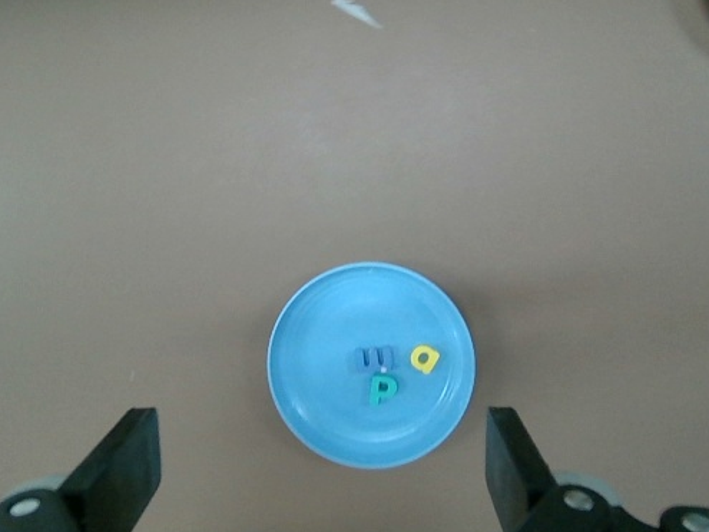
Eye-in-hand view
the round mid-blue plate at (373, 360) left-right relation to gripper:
right
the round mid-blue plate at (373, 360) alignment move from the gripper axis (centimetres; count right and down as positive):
[2.3, 11.7]
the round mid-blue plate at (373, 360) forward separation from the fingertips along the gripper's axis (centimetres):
36.7
